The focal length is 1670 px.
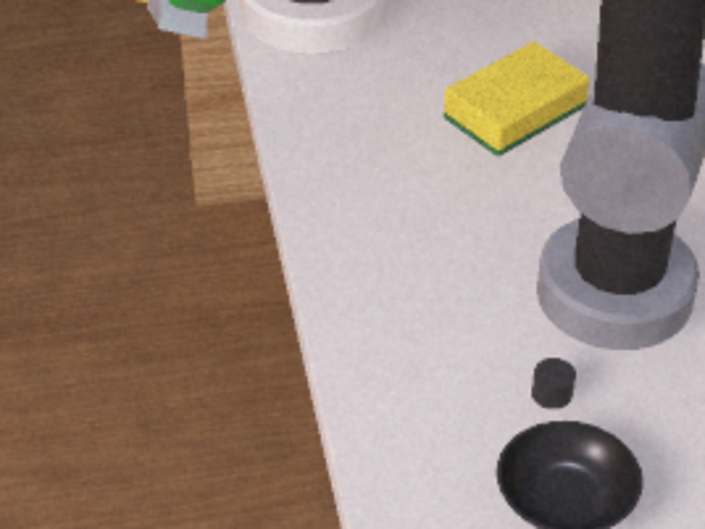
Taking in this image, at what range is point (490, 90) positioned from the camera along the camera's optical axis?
1.336m

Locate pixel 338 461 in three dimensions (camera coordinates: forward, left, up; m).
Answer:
(1.098, 0.010, -0.130)

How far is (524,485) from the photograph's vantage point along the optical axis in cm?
107.7

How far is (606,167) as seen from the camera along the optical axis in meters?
1.074

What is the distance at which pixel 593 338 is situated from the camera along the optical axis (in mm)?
1165

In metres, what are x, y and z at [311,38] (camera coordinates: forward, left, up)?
(1.403, 0.034, 0.187)

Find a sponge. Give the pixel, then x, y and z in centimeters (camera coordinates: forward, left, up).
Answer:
(516,98), at (132.9, -13.0, 13.0)

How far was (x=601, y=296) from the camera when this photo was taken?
116.2 centimetres

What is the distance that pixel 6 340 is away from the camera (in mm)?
2113

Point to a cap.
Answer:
[553,382]

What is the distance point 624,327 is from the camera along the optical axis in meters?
1.151

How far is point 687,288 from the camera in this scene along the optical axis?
1.168 m
